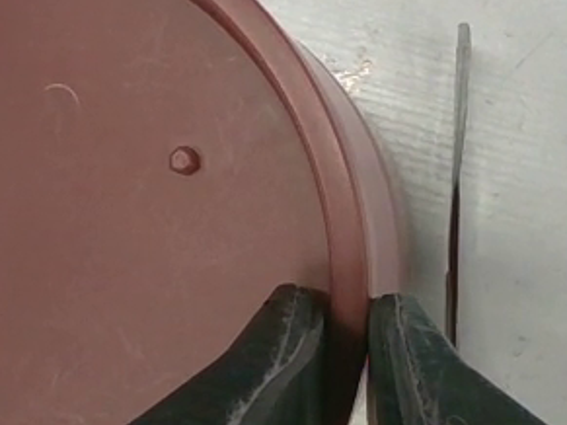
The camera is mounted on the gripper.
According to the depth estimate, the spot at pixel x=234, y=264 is 0.155 m from the camera.
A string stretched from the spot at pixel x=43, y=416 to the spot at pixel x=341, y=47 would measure 0.193 m.
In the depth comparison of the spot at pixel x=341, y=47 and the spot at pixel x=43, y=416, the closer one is the spot at pixel x=43, y=416.
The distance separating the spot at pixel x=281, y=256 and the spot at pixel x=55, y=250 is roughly 0.043 m.
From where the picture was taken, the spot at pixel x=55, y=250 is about 0.162 m away.
